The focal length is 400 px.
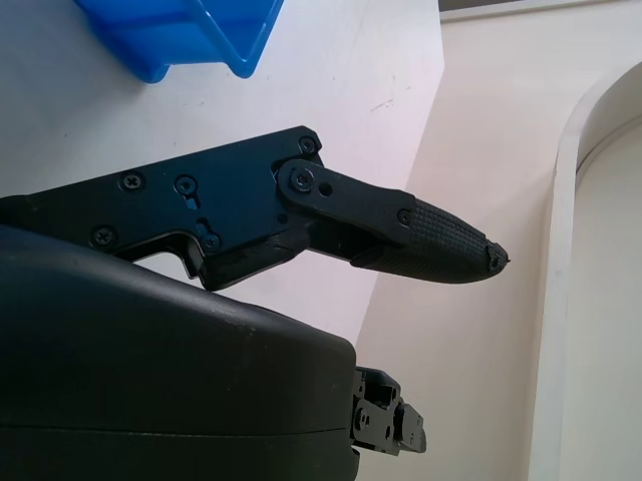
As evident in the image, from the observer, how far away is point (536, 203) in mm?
669

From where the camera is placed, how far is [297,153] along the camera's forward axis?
0.092 m

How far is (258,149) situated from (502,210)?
671 mm

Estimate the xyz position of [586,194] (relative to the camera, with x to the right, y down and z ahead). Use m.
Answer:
(0.449, -0.082, 0.683)

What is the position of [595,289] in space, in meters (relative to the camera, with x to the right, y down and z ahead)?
(0.420, 0.075, 0.617)

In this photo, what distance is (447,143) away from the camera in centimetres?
76.6

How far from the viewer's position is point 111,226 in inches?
2.90

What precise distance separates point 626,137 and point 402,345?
0.550 m

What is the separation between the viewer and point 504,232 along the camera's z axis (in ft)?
2.179

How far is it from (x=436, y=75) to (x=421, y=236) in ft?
2.215

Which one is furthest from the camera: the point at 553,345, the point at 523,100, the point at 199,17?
the point at 523,100

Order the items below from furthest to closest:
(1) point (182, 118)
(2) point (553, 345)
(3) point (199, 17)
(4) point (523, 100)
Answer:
(4) point (523, 100) → (2) point (553, 345) → (1) point (182, 118) → (3) point (199, 17)

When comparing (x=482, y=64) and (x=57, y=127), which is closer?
(x=57, y=127)

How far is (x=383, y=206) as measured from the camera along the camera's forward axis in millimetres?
93

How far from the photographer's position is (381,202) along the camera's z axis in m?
0.093

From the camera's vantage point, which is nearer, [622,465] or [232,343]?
[232,343]

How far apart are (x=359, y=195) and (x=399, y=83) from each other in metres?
0.504

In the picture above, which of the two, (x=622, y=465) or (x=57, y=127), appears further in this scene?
(x=622, y=465)

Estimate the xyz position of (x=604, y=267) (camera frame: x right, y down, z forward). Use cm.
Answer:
(44.1, 4.1, 62.6)

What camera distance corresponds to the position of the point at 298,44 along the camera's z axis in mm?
340

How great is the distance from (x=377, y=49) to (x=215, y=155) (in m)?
0.449

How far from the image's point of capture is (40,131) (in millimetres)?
180

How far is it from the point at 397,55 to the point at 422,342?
42.5 centimetres
